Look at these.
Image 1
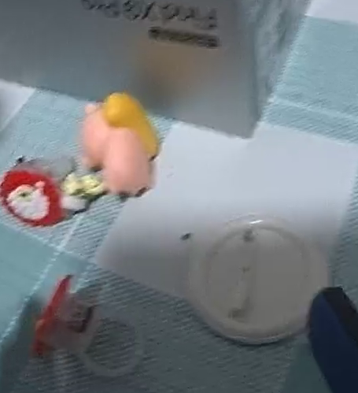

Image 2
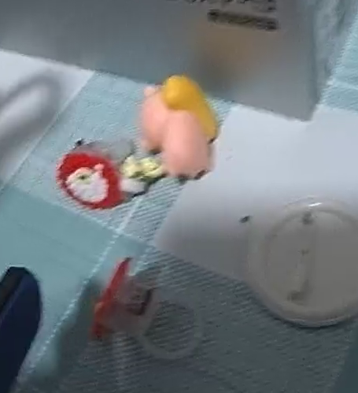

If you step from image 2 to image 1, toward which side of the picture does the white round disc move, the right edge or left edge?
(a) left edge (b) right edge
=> a
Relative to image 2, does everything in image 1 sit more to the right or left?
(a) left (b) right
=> a
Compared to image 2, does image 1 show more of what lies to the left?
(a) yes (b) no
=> b
